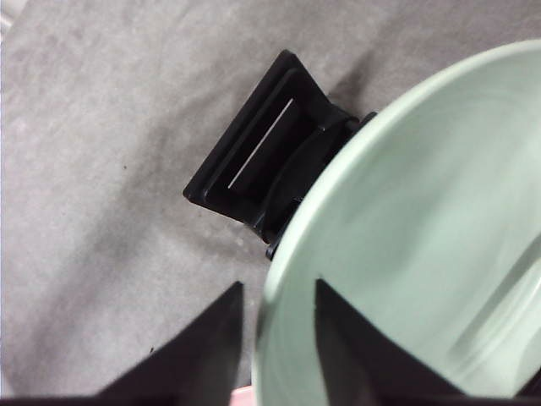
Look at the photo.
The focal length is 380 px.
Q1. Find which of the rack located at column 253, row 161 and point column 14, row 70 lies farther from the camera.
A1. point column 14, row 70

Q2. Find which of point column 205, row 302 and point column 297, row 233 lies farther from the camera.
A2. point column 205, row 302

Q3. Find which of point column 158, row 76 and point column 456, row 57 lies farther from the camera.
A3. point column 158, row 76

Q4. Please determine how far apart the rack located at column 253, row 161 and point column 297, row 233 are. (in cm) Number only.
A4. 15.8

